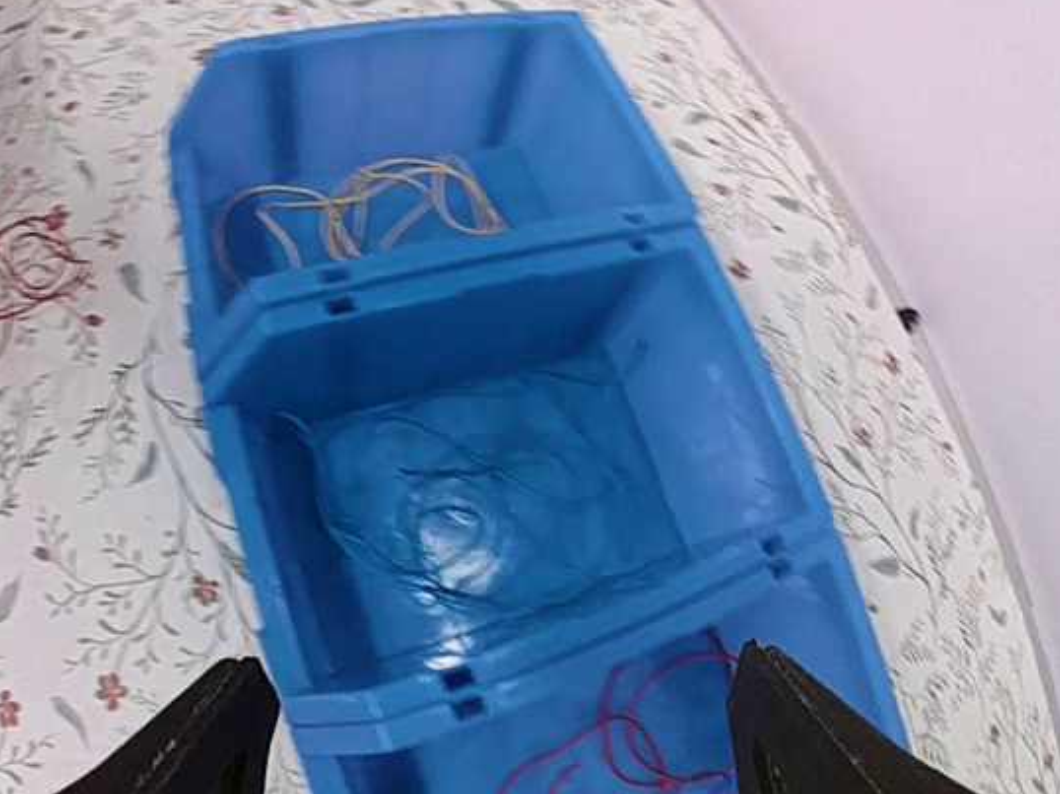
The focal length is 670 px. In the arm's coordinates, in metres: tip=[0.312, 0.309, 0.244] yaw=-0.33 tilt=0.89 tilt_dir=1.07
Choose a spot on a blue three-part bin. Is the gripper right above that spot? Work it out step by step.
Blue three-part bin: pixel (515, 467)
Going straight down, the gripper lands at: (415, 666)
Gap right in the picture: about 0.062 m
Gap up in the picture: about 0.100 m
Picture right, in the arm's axes = (cos(yaw), sin(yaw)) = (cos(-0.33), sin(-0.33)) = (0.946, -0.324)
Picture up, in the arm's axes = (-sin(yaw), cos(yaw)) = (0.324, 0.946)
Move = gap right * picture right + gap up * picture up = 0.062 * (0.946, -0.324) + 0.100 * (0.324, 0.946) = (0.091, 0.075) m
Target = tip + move = (0.312, 0.309) + (0.091, 0.075) = (0.403, 0.384) m
Length of the move = sqrt(0.091^2 + 0.075^2) = 0.118 m
Lined up (within 0.02 m)? 0.118 >= 0.02, so no
